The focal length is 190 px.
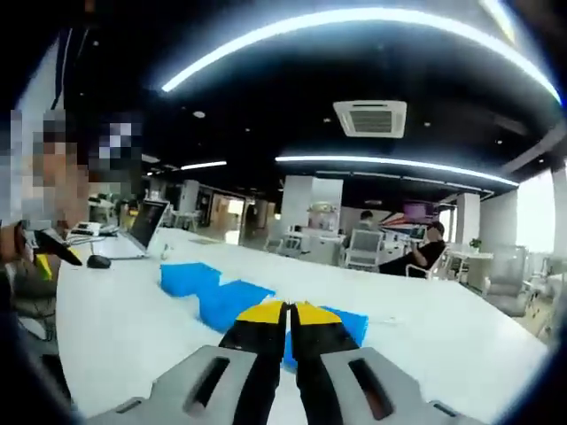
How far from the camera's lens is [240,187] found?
4411 millimetres

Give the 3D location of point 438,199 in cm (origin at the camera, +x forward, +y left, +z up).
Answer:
(362.0, -388.1, 40.2)

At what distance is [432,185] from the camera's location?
11.716 feet

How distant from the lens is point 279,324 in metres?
0.081

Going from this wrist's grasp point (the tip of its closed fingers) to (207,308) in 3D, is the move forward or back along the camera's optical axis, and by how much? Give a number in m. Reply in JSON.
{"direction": "forward", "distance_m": 0.201}

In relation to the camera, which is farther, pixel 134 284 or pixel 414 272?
pixel 414 272

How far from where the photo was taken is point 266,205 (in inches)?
166.68

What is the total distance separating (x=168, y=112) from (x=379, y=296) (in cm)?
364.8

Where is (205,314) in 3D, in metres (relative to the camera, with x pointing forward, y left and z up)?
(0.330, 0.173, -0.211)

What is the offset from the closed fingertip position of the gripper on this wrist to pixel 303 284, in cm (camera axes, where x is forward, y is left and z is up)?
(55.1, -5.2, -20.9)

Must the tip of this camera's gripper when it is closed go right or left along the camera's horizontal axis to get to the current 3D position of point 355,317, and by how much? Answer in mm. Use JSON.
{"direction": "right", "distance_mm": 134}

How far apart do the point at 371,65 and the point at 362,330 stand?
79.41 inches

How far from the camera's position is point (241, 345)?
0.197ft

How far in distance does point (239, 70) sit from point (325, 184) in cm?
308.1

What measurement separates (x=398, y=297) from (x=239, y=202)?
412.7 cm

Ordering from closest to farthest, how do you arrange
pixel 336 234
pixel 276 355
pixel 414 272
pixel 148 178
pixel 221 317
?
pixel 276 355, pixel 221 317, pixel 414 272, pixel 336 234, pixel 148 178

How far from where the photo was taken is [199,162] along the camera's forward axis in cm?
444.0

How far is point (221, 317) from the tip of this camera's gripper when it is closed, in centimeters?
27.5

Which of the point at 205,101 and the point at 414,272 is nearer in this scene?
the point at 414,272

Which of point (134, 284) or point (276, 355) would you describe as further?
point (134, 284)

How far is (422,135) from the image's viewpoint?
6.656ft

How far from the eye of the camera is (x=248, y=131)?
3.052 metres

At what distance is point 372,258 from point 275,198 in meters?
2.554

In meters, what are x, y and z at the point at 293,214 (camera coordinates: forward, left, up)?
(4.301, -0.156, 0.015)

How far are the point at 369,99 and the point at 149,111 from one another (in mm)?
3480

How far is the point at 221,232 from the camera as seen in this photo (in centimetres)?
435.3

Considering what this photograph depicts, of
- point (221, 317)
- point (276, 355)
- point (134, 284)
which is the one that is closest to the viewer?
point (276, 355)
